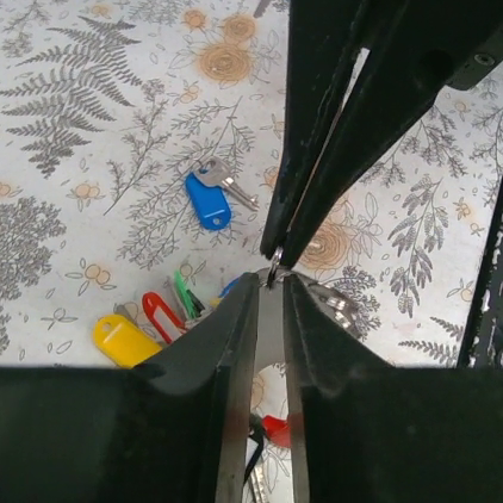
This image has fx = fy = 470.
1. Estimate how far from the lens the yellow tag at column 118, row 339 is. Measure in inches.
About 10.4 in.
2. Depth of the blue tag at column 209, row 202 from the viewer? Measure in inches.
About 12.4 in.
3. I'm aiming for the yellow tag at column 118, row 339: left or right from here?
Left.
4. how far is the blue tag at column 209, row 202 off the gripper centerline, left or right? Measure in inches.
Left: 1.7 in.
